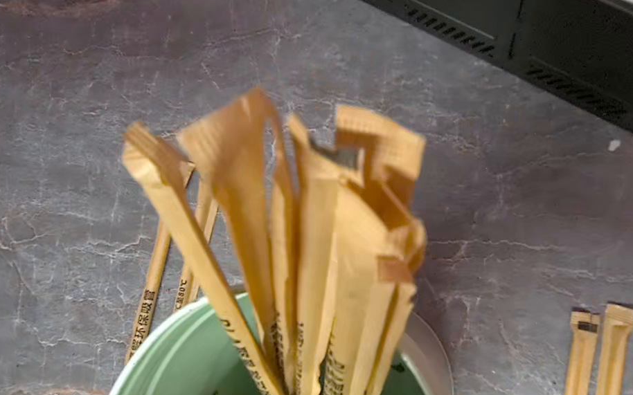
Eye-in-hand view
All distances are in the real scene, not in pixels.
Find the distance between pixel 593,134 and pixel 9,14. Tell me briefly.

Roughly 0.42 meters.

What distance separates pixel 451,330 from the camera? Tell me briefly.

Somewhere near 0.26 meters.

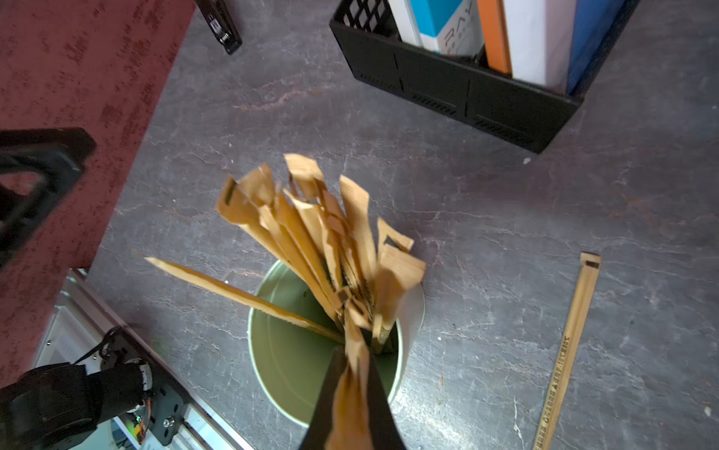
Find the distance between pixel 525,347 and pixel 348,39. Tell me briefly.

Roughly 0.36 meters.

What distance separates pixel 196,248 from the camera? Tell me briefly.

Somewhere near 0.41 meters.

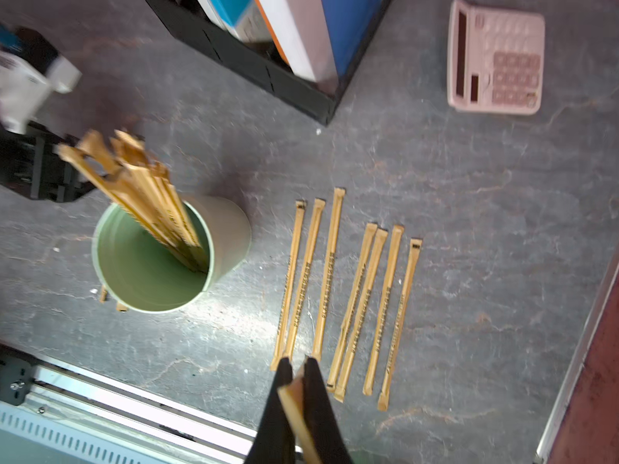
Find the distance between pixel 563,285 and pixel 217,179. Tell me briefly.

Roughly 0.52 meters.

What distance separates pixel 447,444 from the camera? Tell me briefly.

Somewhere near 0.41 meters.

